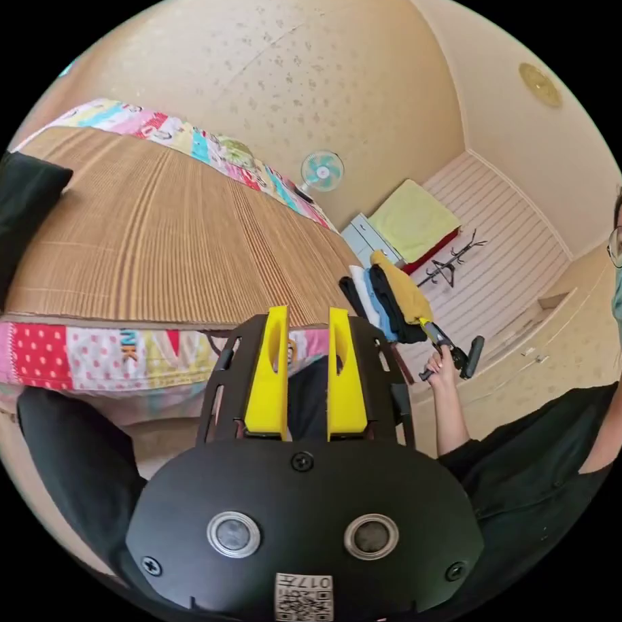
front-most of point (381, 433), point (361, 158):
Point (381, 433).
estimated 3D distance, point (184, 368) to point (415, 212):
2.77 m.
point (400, 181) depth from viewpoint:
2.18 m.
closer: point (355, 243) or point (184, 368):
Point (184, 368).
point (459, 311) range from camera:
2.01 m.
distance from camera to point (415, 212):
2.10 m.
